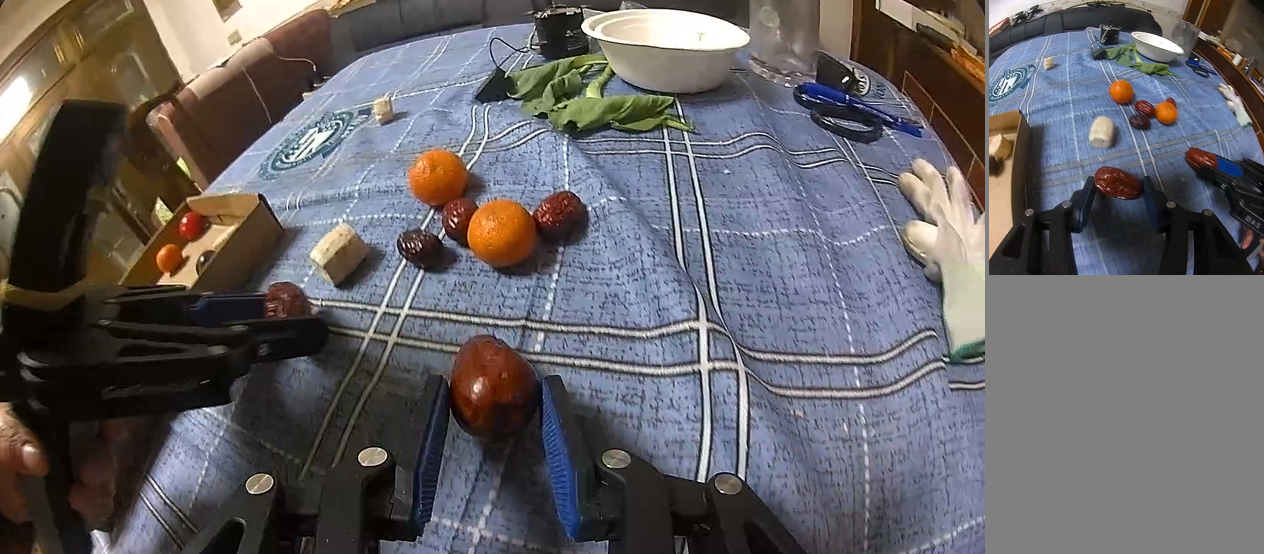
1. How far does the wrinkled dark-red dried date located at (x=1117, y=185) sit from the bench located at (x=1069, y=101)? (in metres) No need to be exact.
0.14 m
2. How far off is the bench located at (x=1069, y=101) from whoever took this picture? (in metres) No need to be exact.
0.17 m
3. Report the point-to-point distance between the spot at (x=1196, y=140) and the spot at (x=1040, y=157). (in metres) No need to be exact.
0.22 m
